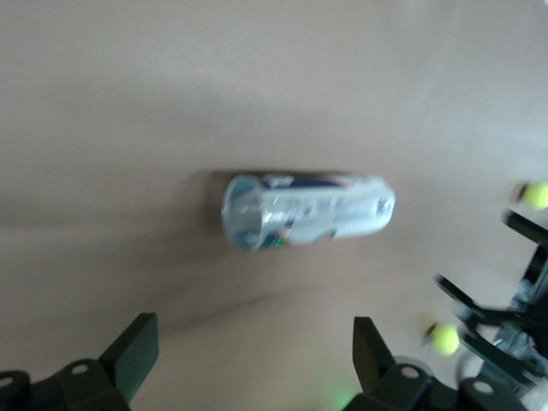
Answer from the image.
on the wrist cam picture how far up or down is the can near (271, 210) from where the fingers aim
Tell me briefly.
Answer:
4.9 cm up in the tool frame.
Robot self-check: advance 20 cm in gripper direction; still short of the can?
Answer:
No
side-to-side offset of the can from fingertips
Answer in a sentence.
Answer:
That's 0.5 cm right.
